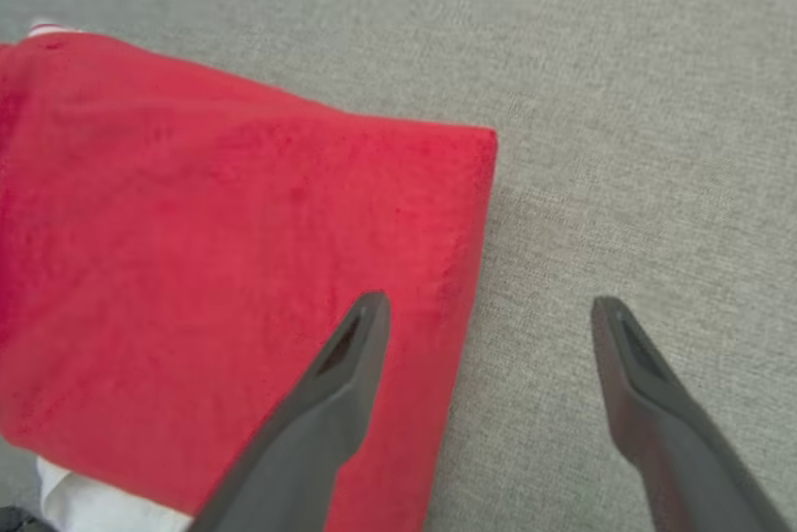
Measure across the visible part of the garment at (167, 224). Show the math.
Real span ≈ 14.1 cm
Opposite edges: (106, 481), (206, 67)
Span in pixels = √((206 − 106)² + (481 − 67)²) = 426 px
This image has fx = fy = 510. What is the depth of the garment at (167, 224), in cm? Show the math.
Distance = focal length × real span / span in pixels = 510 × 14.1 / 426 = 16.9 cm
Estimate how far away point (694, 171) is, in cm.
17.7
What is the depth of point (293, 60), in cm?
22.0
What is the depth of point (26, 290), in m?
0.17
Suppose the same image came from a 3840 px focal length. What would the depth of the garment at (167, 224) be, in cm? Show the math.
Distance = focal length × real span / span in pixels = 3840 × 14.1 / 426 = 127.1 cm
